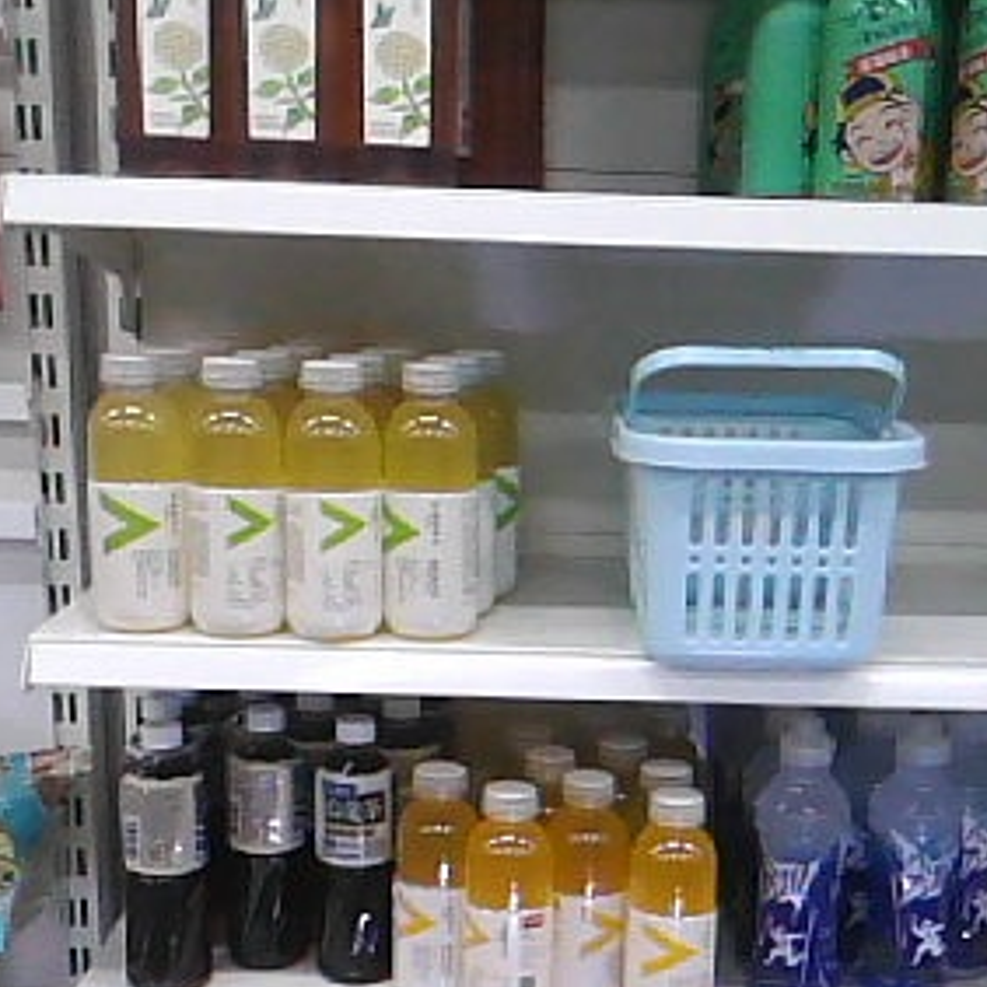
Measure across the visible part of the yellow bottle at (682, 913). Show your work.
Real span ≈ 6.2 cm
Edge pixels: (628, 913), (715, 913)
Apparent span = 715 - 628 = 87 px
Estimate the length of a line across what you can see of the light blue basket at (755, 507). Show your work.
Real span ≈ 16.6 cm
Edge pixels: (631, 507), (894, 507)
Apparent span = 894 - 631 = 263 px
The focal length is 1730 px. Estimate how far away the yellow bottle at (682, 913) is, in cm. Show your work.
Distance from the camera = focal length * real span / apparent span = 1730 * 6.2 / 87 = 123.3 cm
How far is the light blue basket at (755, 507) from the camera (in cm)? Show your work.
Distance from the camera = focal length * real span / apparent span = 1730 * 16.6 / 263 = 109.2 cm
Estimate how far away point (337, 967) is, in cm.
134.1
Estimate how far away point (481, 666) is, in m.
1.16
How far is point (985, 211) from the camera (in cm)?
107.0
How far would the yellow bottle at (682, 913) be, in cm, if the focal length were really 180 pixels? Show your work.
Distance from the camera = focal length * real span / apparent span = 180 * 6.2 / 87 = 12.8 cm
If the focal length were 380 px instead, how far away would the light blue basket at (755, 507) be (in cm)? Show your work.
Distance from the camera = focal length * real span / apparent span = 380 * 16.6 / 263 = 24.0 cm
